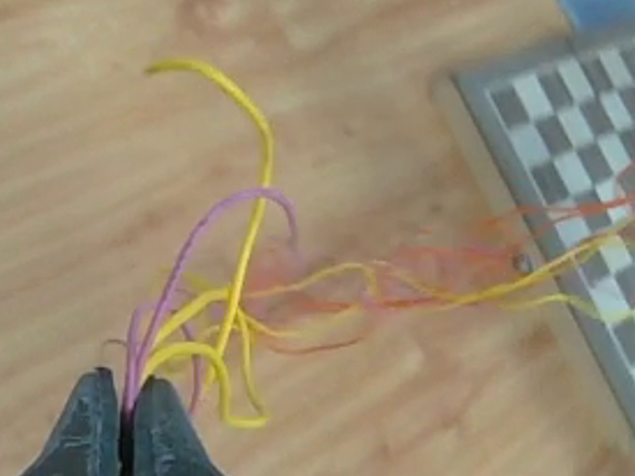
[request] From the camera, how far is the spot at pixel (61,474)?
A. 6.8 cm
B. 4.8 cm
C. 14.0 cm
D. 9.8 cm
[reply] D
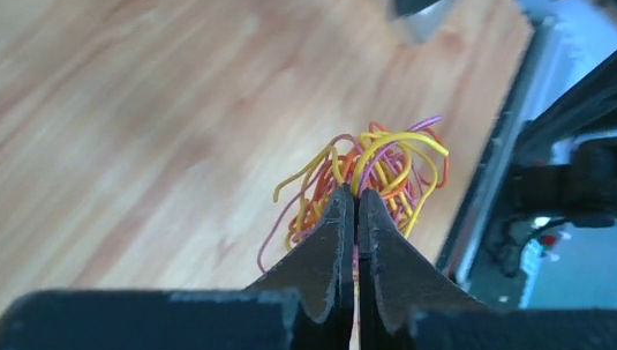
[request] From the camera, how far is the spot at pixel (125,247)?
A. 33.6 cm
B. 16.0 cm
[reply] A
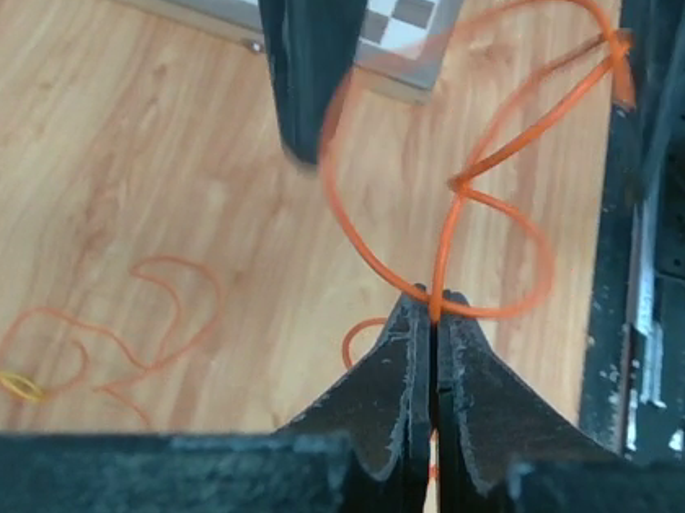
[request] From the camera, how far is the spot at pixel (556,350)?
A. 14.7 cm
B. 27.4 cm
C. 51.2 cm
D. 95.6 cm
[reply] C
